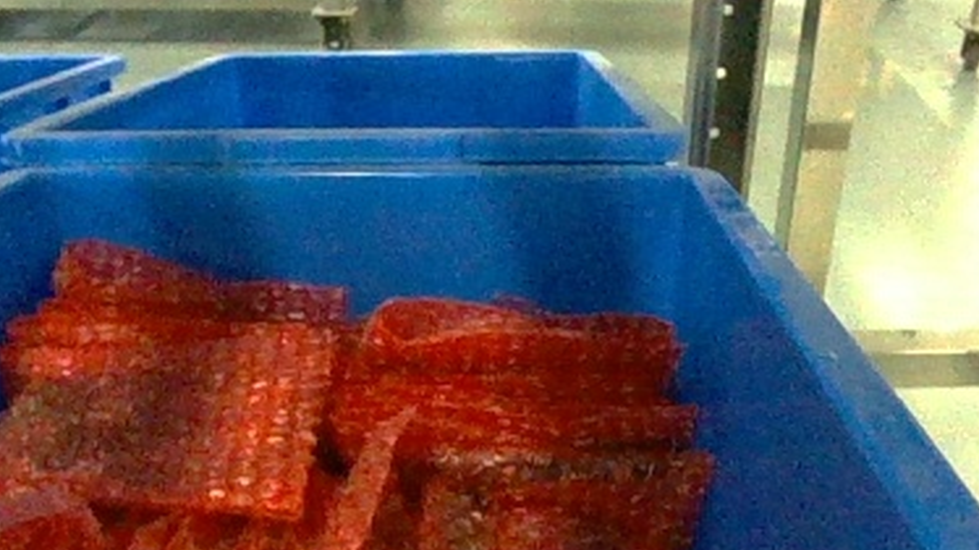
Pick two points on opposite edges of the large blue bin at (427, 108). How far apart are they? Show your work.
True size ≈ 34.5 cm
Opposite edges: (77, 108), (658, 108)
Apparent size = 658 - 77 = 581 px
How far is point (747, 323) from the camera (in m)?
0.369
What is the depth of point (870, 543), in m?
0.237
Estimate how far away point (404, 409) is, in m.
0.406
